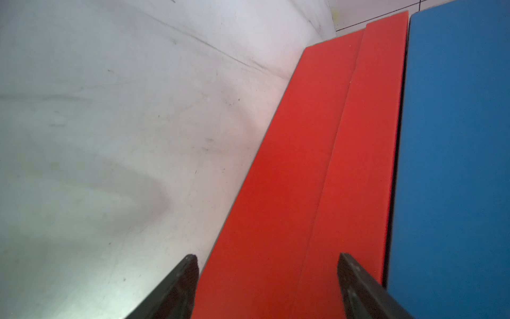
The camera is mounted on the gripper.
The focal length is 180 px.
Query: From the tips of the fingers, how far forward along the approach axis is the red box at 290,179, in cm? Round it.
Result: 7 centimeters
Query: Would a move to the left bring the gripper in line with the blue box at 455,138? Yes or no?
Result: No
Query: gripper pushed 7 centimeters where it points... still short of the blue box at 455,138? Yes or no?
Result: No
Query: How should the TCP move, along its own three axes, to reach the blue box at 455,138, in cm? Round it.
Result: 12 centimeters to the right, 5 centimeters up, 4 centimeters forward
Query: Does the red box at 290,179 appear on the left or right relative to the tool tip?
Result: Right
